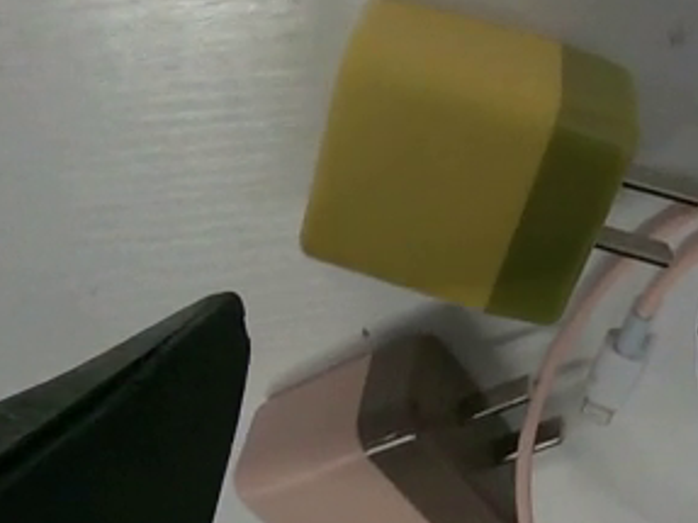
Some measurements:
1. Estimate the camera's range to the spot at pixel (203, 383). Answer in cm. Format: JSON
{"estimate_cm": 14}
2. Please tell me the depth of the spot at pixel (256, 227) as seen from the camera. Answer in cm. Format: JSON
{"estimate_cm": 18}
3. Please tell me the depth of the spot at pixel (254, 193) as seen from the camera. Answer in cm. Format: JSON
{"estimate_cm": 18}
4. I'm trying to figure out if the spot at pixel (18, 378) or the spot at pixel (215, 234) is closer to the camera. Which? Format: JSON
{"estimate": "spot at pixel (215, 234)"}
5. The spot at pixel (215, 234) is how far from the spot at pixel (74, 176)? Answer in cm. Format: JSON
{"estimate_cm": 3}
